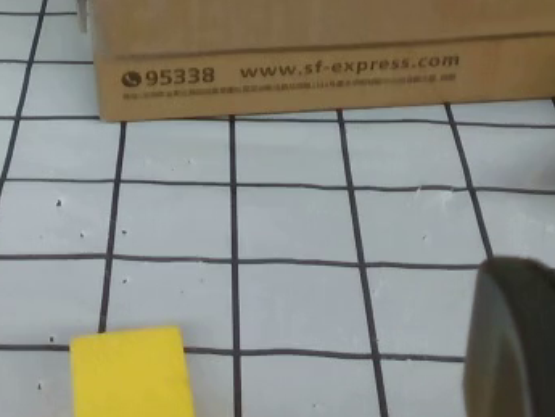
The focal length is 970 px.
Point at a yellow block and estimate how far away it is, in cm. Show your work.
Location: (131, 390)
Edges: (71, 396), (191, 389)
Apparent size = √((191 - 71)² + (396 - 389)²) = 120 px
Actual size ≈ 3.6 cm
Distance = focal length · actual size / apparent size = 970 · 3.6 / 120 = 29.1 cm
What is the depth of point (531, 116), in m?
0.43
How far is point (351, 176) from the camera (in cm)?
40.3
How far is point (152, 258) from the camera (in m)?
0.37
